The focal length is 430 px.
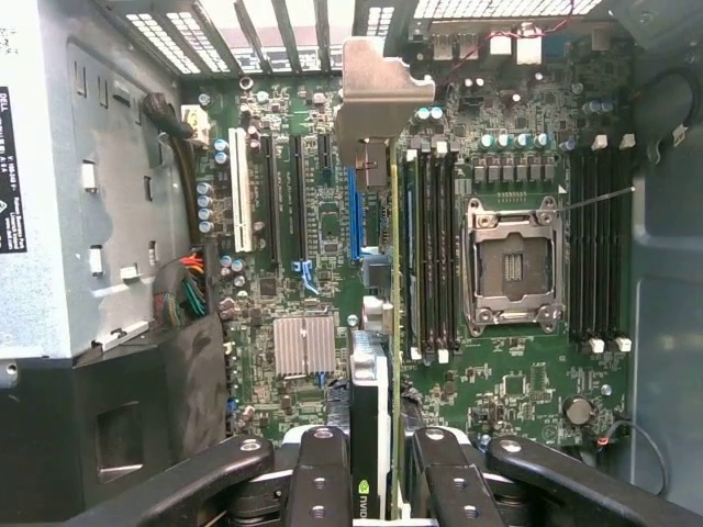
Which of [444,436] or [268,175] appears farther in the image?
[268,175]

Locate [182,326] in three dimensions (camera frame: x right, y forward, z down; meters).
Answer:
(-0.097, 0.249, 0.034)

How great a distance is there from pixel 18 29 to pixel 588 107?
0.334m

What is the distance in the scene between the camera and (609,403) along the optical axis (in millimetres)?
335

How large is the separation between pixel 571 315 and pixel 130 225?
0.305m

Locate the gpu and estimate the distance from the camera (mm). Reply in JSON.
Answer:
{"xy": [370, 395], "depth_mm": 123}

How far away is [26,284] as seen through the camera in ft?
0.565

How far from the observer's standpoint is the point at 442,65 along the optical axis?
0.302 m

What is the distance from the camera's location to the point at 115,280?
21.5 cm

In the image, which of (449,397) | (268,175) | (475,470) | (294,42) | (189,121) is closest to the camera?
(475,470)

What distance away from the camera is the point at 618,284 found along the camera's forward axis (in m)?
0.321

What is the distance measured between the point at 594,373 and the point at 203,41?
357 millimetres

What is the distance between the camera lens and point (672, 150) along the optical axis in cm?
28.3

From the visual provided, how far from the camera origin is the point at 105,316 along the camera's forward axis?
0.203 meters

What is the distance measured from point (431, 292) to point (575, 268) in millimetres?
109

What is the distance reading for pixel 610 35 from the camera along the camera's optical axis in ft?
0.952

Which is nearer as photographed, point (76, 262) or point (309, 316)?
point (76, 262)

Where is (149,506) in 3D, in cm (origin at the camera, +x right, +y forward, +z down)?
(-3.5, 7.5, 4.2)

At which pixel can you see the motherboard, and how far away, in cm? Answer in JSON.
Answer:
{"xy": [516, 383], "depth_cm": 33.1}
